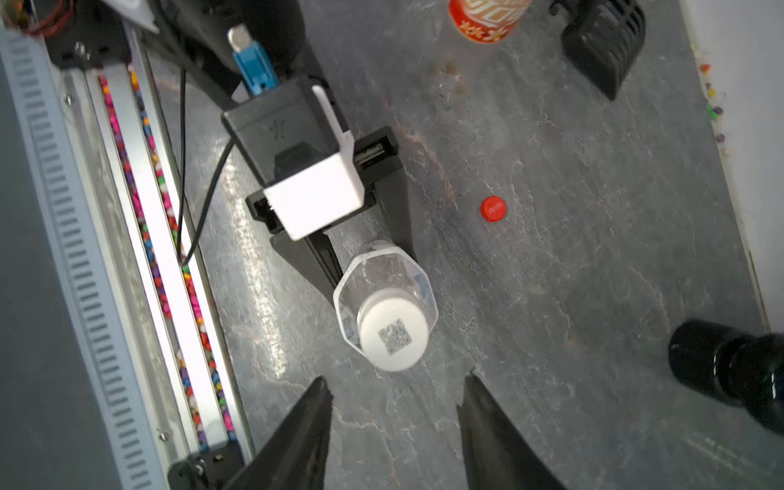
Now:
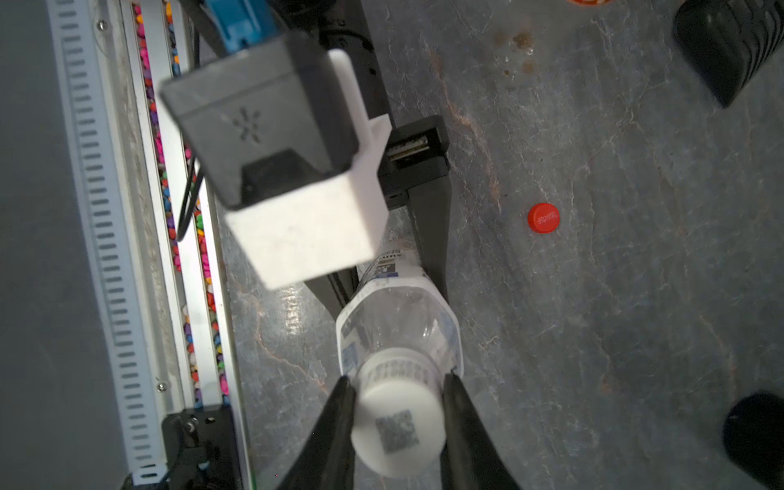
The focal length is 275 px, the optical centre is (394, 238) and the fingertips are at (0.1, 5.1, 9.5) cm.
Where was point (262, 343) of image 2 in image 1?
[261, 370]
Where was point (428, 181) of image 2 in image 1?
[387, 174]
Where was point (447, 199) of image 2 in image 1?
[404, 189]
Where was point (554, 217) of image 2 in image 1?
[501, 206]
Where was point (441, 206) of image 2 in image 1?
[401, 192]
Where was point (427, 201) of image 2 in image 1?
[390, 190]
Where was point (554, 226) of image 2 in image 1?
[503, 213]
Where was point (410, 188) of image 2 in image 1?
[375, 181]
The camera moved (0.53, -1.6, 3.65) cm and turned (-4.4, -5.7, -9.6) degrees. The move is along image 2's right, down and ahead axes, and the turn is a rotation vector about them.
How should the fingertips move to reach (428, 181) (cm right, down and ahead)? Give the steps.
In image 1: (387, 174)
Lens distortion: small, but non-square pixels can throw off triangulation
Estimated depth ≈ 13.1 cm
Right of the camera ≈ 1.6 cm
Down from the camera ≈ -2.5 cm
Offset = (right, down, depth) - fingertips = (1.6, -2.5, 13.1) - (0.1, 5.1, 9.5) = (1.5, -7.6, 3.6) cm
Between the fingers? no
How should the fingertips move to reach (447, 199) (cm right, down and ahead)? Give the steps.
In image 1: (404, 189)
Lens distortion: small, but non-square pixels can throw off triangulation
Estimated depth ≈ 13.4 cm
Right of the camera = (x - centre x) × depth / focal length = (447 - 394) × 13.4 / 275 = 2.6 cm
Down from the camera = (y - centre y) × depth / focal length = (199 - 238) × 13.4 / 275 = -1.9 cm
Offset = (right, down, depth) - fingertips = (2.6, -1.9, 13.4) - (0.1, 5.1, 9.5) = (2.5, -7.0, 3.9) cm
Between the fingers? no
